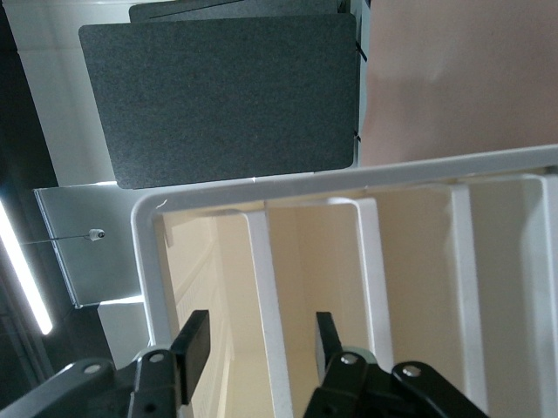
How far off is the spot at (278,320) from whoever took this picture?
a) 37.1 centimeters
b) 65.4 centimeters
c) 21.0 centimeters
d) 11.9 centimeters
c
Estimate the distance from the camera to the spot at (139,269).
a) 35.5 centimeters
b) 19.4 centimeters
b
What's the distance from my viewpoint to the spot at (398,63)?
a) 79.4 centimeters
b) 47.3 centimeters
b
Depth check: which is nearer the camera, the spot at (219,331) or the spot at (309,375)?
a) the spot at (309,375)
b) the spot at (219,331)
a
